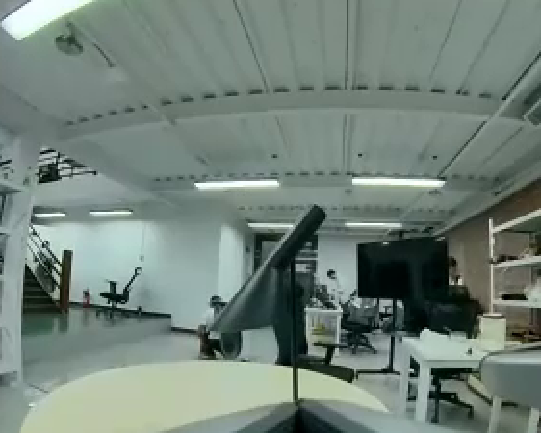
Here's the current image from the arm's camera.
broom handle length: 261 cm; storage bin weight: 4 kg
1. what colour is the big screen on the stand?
black
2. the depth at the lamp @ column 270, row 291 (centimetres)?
56cm
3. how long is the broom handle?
261 cm
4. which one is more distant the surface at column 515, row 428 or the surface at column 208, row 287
the surface at column 208, row 287
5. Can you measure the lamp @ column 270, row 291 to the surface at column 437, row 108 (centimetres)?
276cm
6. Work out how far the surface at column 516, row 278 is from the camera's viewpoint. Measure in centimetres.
315cm
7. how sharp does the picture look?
a bit soft and grainy
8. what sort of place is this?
it's a big indoor workspace with a high ceiling, desks and shelves.
